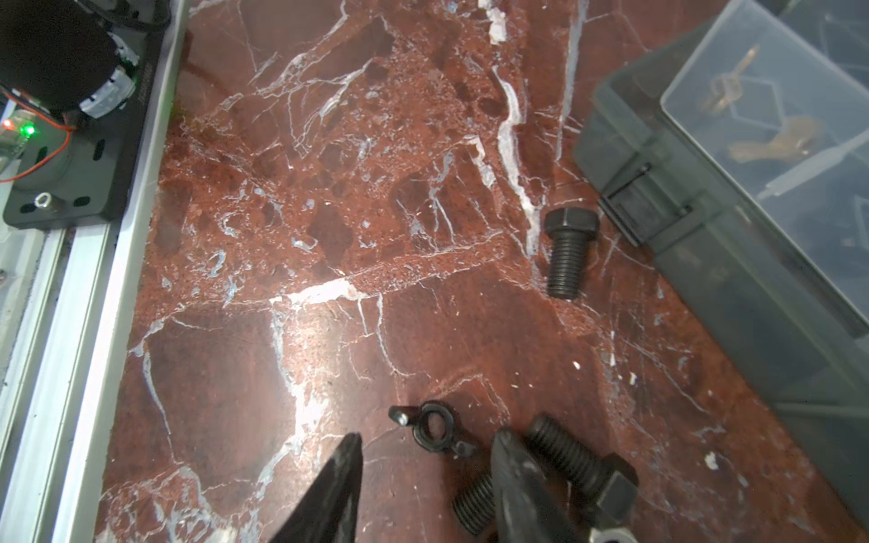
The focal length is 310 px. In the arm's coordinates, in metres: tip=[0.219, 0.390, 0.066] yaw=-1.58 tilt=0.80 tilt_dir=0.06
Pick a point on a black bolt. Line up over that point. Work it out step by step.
Black bolt: pixel (571, 225)
Going straight down, the gripper lands at: (428, 426)
Offset right in the image ≈ 0.071 m
Offset up in the image ≈ 0.085 m
Image right, in the arm's axes = (cos(yaw), sin(yaw)) = (cos(-1.58), sin(-1.58)) = (-0.009, -1.000)
Image up, in the arm's axes = (-sin(yaw), cos(yaw)) = (1.000, -0.009)
Move = offset right · image right + offset up · image up = 0.071 · (-0.009, -1.000) + 0.085 · (1.000, -0.009) = (0.084, -0.072) m
Target = tip + move = (0.219, 0.390) + (0.084, -0.072) = (0.303, 0.318) m
Length of the move = √(0.084² + (-0.072)²) = 0.111 m
Already lined up (within 0.02 m)? 0.111 ≥ 0.02, so no
